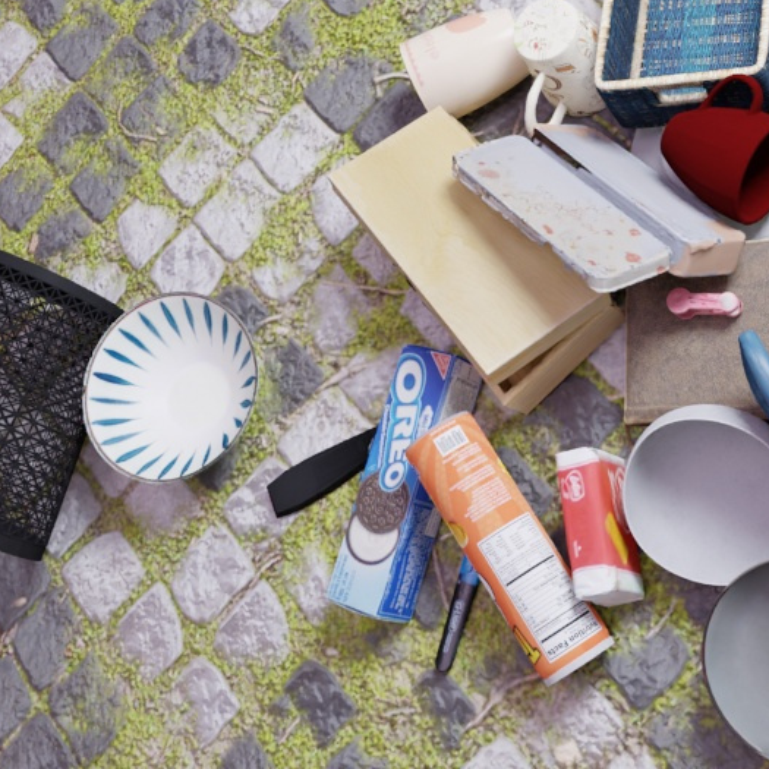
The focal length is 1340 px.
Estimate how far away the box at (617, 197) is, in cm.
107.0
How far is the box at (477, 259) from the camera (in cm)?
113.8
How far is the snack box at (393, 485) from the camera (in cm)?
113.5
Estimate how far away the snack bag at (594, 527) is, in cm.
103.9
